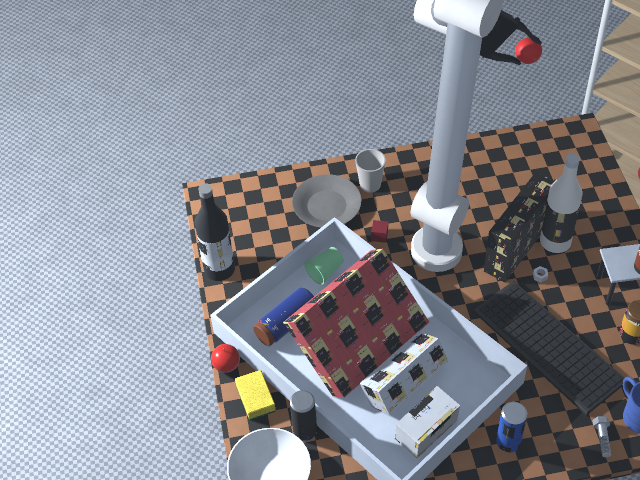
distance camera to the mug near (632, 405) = 241 centimeters
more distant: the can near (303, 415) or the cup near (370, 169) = The cup
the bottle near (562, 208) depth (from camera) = 263 centimeters
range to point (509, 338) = 260 centimeters
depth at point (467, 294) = 270 centimeters
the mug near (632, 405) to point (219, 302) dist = 97 centimeters
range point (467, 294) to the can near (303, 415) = 55 centimeters
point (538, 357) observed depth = 257 centimeters
